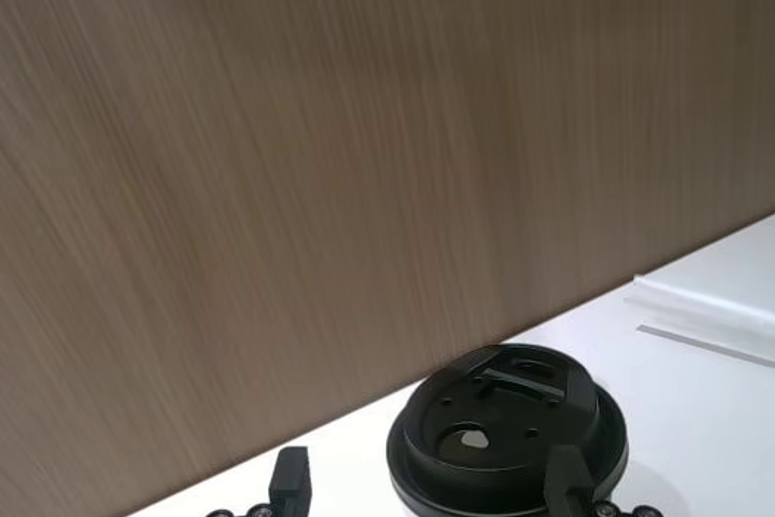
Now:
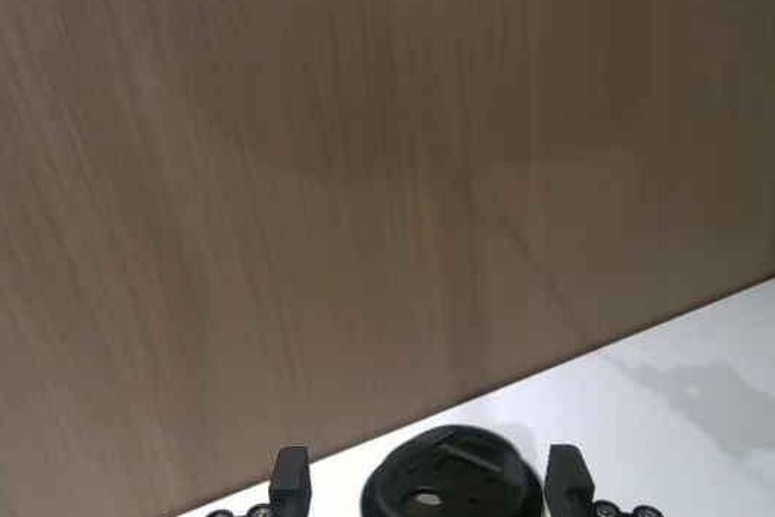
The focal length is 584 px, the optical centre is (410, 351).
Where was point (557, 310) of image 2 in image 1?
[616, 221]
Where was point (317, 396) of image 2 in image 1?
[344, 339]
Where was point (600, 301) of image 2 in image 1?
[666, 207]
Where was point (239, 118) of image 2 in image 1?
[211, 2]
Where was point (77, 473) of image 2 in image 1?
[82, 441]
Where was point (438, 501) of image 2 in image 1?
[482, 440]
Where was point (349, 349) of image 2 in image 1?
[376, 282]
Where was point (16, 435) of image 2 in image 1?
[7, 402]
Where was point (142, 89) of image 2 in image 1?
out of view
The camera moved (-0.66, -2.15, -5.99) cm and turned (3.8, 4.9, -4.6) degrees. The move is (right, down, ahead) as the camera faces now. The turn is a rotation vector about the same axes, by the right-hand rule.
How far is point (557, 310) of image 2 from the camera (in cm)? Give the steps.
Match in image 1: (616, 221)
Lens distortion: small
With the camera's turn undone = (616, 221) rotated by (-3.8, -4.9, 4.6) degrees = (567, 278)
Disparity in y = 278 − 310 = -32 px
Pixels from centre = 278 − 351 = -73 px
Depth = (focal length × move down − pixels from centre × move ahead) ÷ disparity = (584 × (-2.15) − (-73) × (-5.99)) ÷ (-32) = (-1255.6 − 437.27) ÷ (-32) = -1692.87 ÷ (-32) = 52.9 cm
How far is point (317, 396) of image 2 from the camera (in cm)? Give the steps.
Match in image 1: (344, 339)
Lens distortion: small
With the camera's turn undone = (344, 339) rotated by (-3.8, -4.9, 4.6) degrees = (292, 370)
Disparity in y = 370 − 396 = -26 px
Pixels from centre = 370 − 351 = 19 px
Depth = (focal length × move down − pixels from centre × move ahead) ÷ disparity = (584 × (-2.15) − 19 × (-5.99)) ÷ (-26) = (-1255.6 − (-113.81)) ÷ (-26) = -1141.79 ÷ (-26) = 43.9 cm
